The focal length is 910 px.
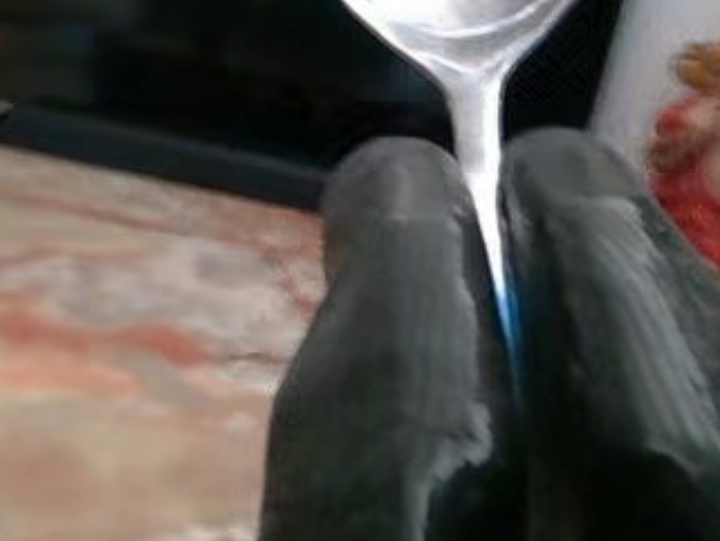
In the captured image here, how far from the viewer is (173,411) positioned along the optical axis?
1.542ft

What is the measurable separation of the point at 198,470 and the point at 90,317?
16.8 centimetres

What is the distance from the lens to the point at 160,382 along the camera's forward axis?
495 mm

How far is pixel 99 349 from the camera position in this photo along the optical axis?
1.696 ft

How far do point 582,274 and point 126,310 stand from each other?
1.743 feet

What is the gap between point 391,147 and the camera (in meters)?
0.095

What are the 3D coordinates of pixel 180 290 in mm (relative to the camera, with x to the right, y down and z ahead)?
(-124, 13, 626)

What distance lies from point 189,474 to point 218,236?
1.214 ft

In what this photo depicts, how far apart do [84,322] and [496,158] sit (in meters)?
0.481

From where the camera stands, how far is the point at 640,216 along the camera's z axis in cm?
7.6

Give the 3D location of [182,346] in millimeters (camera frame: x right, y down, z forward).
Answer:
(-105, 44, 542)

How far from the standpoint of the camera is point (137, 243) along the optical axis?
2.305ft

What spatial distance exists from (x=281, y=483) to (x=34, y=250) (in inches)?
24.33

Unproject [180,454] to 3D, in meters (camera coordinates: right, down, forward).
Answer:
(-0.085, 0.086, 0.434)

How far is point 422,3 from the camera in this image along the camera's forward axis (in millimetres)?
110

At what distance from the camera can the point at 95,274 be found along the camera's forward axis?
2.035ft

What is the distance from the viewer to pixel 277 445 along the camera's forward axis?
71mm
